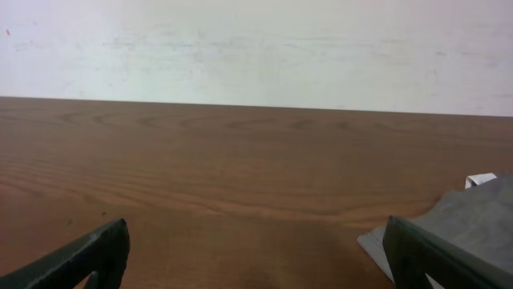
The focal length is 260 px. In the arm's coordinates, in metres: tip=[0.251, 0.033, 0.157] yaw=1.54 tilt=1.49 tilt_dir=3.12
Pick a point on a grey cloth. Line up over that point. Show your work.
Grey cloth: pixel (469, 219)
Where the gripper would land: below the picture
Error right in the picture ≈ 0.249 m
Error up in the picture ≈ 0.161 m
Picture right, in the arm's axes = (cos(yaw), sin(yaw)) = (cos(1.54), sin(1.54)) = (0.031, 1.000)
Picture up, in the arm's axes = (-sin(yaw), cos(yaw)) = (-1.000, 0.031)
Move = error right * picture right + error up * picture up = 0.249 * (0.031, 1.000) + 0.161 * (-1.000, 0.031) = (-0.153, 0.254) m
Goal = tip + move = (0.251, 0.033) + (-0.153, 0.254) = (0.098, 0.287) m
Length of the move = sqrt((-0.153)^2 + 0.254^2) = 0.297 m
Lined up already (within 0.02 m)? 0.297 >= 0.02, so no
